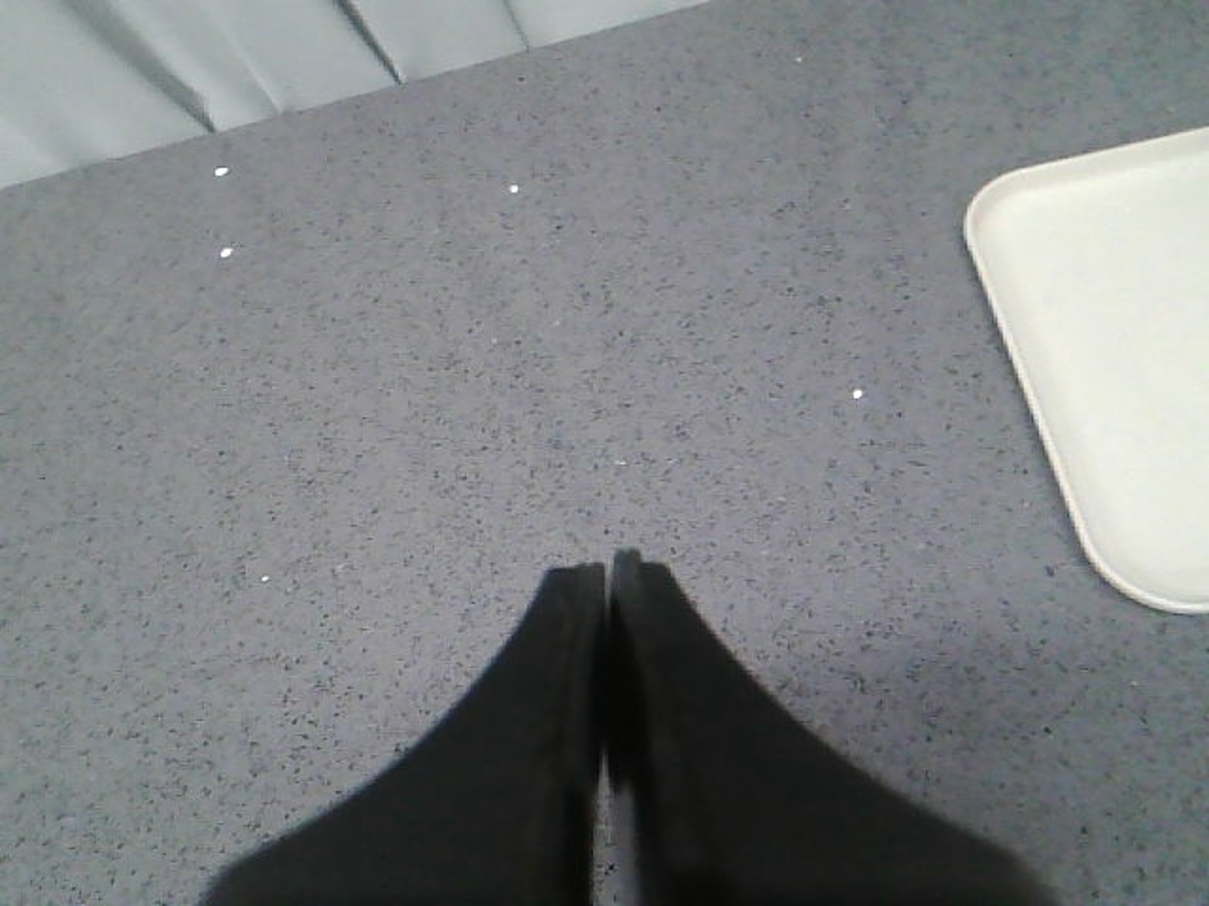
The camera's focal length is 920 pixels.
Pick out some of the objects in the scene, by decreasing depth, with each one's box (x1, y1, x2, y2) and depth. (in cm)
1. white curtain: [0, 0, 701, 187], 61.1 cm
2. white plastic tray: [965, 128, 1209, 613], 42.4 cm

